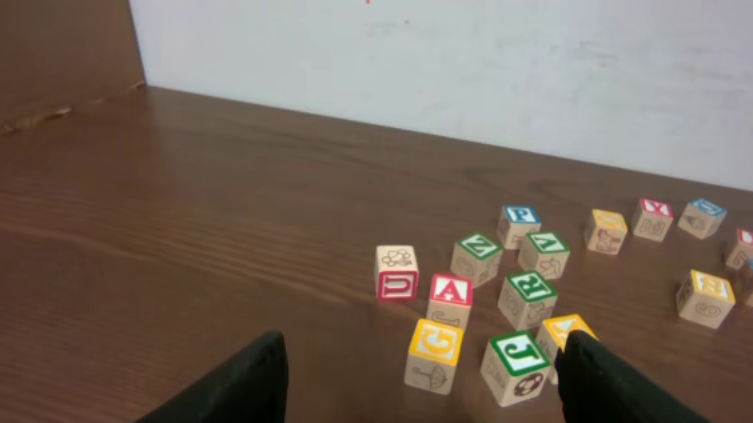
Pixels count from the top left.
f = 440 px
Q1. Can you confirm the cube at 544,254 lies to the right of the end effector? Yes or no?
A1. Yes

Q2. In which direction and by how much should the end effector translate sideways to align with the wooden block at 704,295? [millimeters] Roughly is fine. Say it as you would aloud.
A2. Two hundred twenty-three millimetres right

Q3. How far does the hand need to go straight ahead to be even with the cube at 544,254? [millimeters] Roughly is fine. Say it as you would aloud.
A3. Two hundred thirty-two millimetres

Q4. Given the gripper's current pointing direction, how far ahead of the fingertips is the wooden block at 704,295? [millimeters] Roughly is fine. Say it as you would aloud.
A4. Two hundred one millimetres

